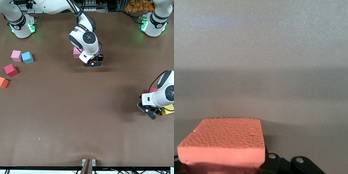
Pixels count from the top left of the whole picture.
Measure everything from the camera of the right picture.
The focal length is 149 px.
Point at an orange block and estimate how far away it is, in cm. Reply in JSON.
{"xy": [222, 143], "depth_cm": 10.9}
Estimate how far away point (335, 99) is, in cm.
14.2
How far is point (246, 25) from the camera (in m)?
0.13
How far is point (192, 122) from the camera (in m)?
0.16
